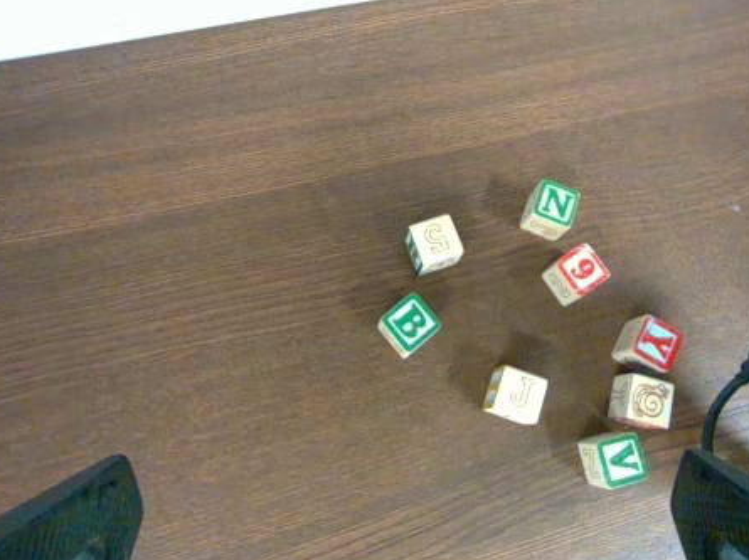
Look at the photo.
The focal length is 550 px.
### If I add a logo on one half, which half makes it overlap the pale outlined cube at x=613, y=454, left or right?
Right.

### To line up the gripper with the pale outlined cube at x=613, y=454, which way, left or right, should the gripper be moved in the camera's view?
Right.

